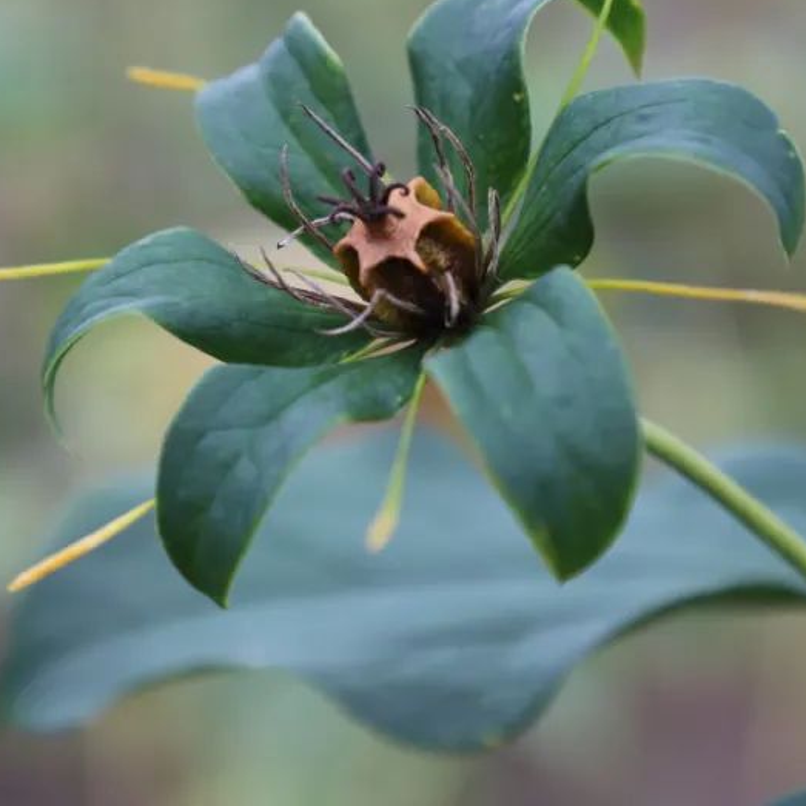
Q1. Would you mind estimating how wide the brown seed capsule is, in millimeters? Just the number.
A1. 13

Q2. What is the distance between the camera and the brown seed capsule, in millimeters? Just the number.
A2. 214

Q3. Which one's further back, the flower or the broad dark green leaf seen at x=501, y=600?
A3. broad dark green leaf

